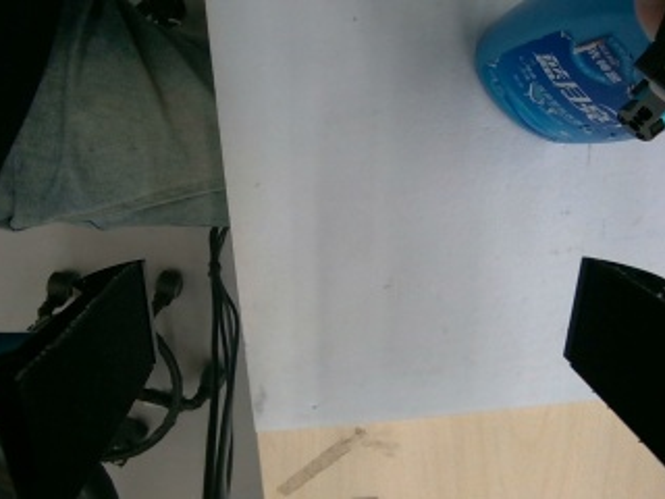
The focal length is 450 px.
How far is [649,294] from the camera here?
0.264 ft

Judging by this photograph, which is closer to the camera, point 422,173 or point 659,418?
point 659,418

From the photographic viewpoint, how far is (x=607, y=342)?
0.294 ft

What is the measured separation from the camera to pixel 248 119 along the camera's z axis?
278 millimetres

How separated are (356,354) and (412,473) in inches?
4.92

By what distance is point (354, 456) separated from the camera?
35.6 centimetres

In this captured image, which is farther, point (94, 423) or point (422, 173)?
point (422, 173)

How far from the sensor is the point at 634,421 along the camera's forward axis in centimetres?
8.4

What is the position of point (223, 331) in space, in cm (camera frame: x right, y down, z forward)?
(-21.5, 16.1, 87.8)

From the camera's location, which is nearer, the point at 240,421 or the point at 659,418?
the point at 659,418

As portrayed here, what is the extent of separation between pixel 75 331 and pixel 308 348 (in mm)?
252

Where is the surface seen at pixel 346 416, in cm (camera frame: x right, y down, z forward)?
(0.9, 12.1, 32.6)

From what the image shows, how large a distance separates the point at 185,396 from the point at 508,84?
88.3 cm

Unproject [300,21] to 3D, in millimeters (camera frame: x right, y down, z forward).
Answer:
(-20, -137, 269)

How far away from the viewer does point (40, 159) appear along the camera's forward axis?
335 mm

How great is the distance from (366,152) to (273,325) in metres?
0.130

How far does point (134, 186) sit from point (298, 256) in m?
0.163

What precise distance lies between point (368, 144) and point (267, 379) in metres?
0.174

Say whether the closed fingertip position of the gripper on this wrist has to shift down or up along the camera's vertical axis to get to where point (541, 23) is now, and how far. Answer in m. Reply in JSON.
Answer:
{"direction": "up", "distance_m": 0.109}

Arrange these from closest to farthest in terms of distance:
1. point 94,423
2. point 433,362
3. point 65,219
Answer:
point 94,423
point 433,362
point 65,219

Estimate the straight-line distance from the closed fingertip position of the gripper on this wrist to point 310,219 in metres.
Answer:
0.184

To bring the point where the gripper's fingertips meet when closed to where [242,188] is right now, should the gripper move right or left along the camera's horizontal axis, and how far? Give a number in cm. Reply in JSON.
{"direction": "left", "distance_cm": 6.1}

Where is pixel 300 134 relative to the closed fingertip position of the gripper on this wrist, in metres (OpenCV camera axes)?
(-0.024, -0.079, 0.170)

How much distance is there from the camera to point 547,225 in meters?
0.310

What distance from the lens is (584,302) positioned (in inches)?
3.76

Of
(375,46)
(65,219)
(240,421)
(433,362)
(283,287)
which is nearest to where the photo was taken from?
(375,46)

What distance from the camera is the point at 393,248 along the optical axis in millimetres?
303
